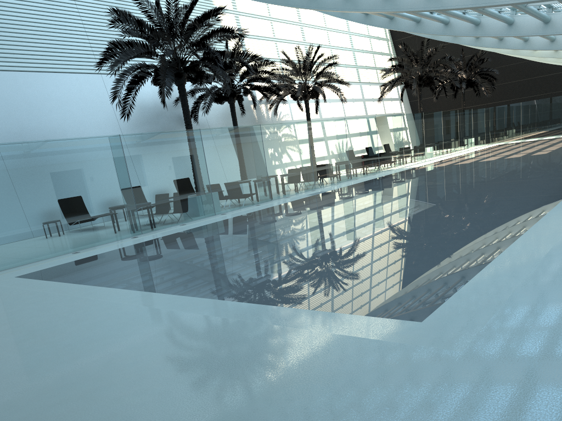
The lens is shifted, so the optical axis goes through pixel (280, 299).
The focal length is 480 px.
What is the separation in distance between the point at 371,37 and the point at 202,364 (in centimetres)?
4006

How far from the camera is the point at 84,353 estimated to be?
4.70 m

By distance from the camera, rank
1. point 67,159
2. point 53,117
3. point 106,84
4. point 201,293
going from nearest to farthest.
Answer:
point 201,293
point 67,159
point 53,117
point 106,84

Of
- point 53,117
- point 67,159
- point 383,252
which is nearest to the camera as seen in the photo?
point 383,252

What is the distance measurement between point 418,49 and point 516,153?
65.9 ft

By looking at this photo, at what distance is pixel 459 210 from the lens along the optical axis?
988 centimetres

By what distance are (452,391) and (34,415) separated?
299cm

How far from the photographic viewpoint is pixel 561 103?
3317 centimetres

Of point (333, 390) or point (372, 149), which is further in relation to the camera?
point (372, 149)

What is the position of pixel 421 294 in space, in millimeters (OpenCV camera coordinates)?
(1504, -51, 5111)

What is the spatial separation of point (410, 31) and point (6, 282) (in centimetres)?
1427

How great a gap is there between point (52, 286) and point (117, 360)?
4622 millimetres

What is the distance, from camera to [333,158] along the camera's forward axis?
20280mm

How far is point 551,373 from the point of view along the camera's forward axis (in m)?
3.10

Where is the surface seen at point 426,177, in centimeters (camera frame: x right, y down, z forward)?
(553, -464, 1815)

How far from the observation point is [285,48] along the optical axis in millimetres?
28940

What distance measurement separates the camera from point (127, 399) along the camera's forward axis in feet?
11.8

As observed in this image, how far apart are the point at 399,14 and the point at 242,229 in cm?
852

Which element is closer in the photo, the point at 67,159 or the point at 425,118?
the point at 67,159

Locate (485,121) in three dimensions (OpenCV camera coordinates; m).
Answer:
(15.15, -13.20, 35.45)

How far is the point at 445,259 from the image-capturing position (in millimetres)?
6375

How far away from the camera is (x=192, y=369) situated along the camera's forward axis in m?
3.97

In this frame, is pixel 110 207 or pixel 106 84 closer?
pixel 110 207
